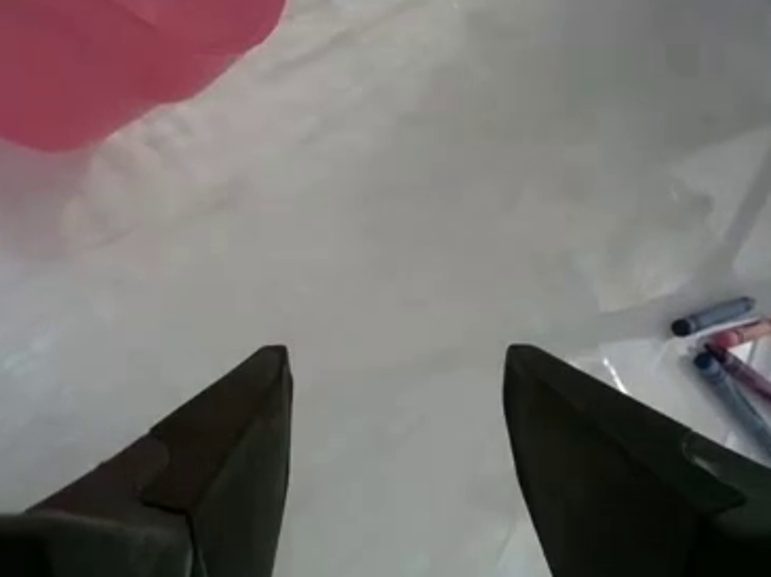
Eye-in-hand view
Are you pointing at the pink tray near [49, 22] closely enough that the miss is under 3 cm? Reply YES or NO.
NO
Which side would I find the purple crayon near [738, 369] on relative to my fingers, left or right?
right
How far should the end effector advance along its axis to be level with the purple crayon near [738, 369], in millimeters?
234 mm
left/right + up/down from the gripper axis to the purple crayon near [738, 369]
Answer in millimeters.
211 mm to the right; 127 mm down
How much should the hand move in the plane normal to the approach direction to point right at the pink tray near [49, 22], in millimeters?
58 mm to the left; 54 mm up
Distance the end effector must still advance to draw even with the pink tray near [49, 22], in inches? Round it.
1 in
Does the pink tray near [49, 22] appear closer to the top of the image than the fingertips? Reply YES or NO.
YES
